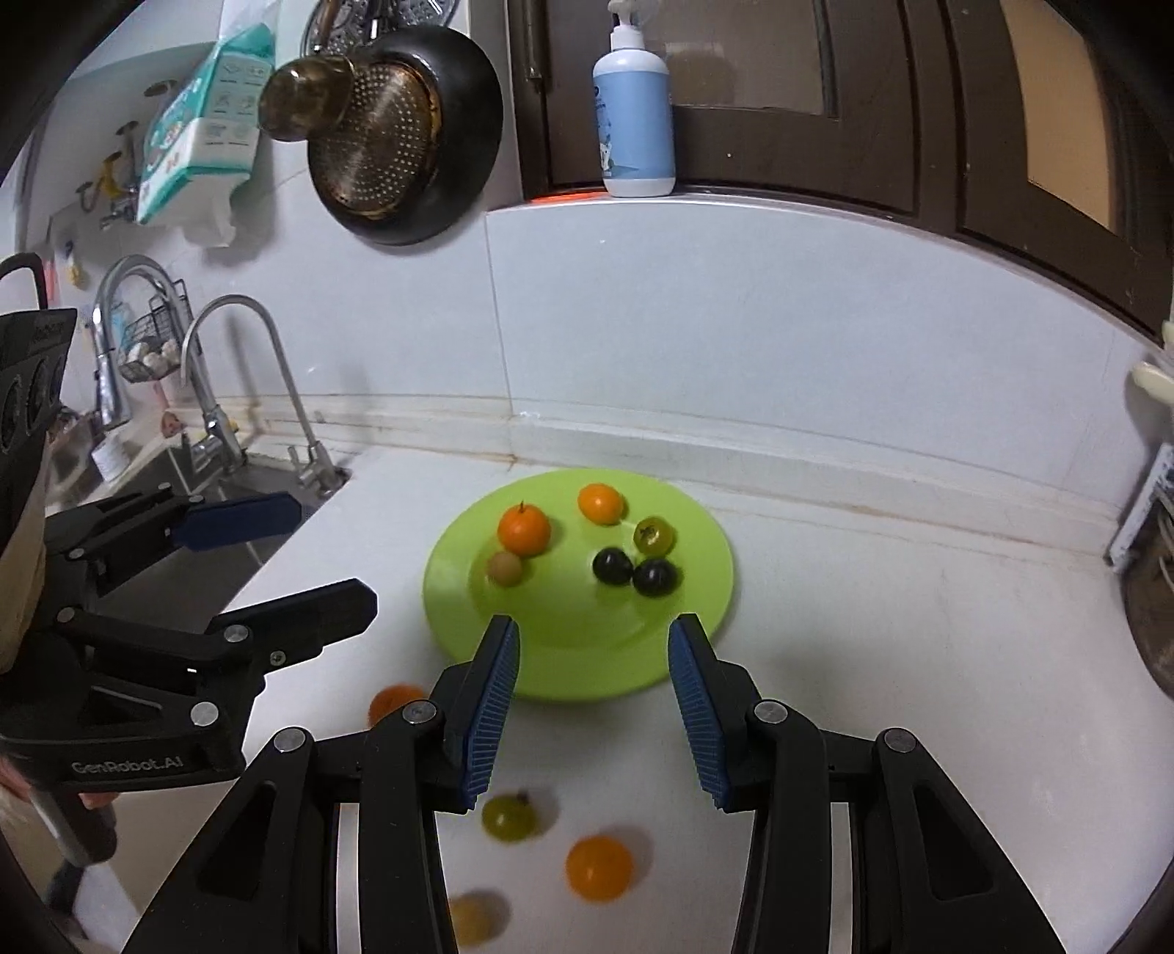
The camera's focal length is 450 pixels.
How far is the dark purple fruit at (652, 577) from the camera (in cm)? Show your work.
Physical size ≈ 3.0 cm
Edges: (632, 577), (678, 577)
Size in the image = 678 - 632 = 46 px
Depth = focal length · physical size / size in the image = 450 · 3.0 / 46 = 29.3 cm
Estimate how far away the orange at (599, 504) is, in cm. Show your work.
Physical size ≈ 3.7 cm
Edges: (577, 504), (624, 504)
Size in the image = 624 - 577 = 47 px
Depth = focal length · physical size / size in the image = 450 · 3.7 / 47 = 35.4 cm
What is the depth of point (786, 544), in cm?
33.8
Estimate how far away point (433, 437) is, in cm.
47.5
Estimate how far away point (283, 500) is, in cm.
14.9
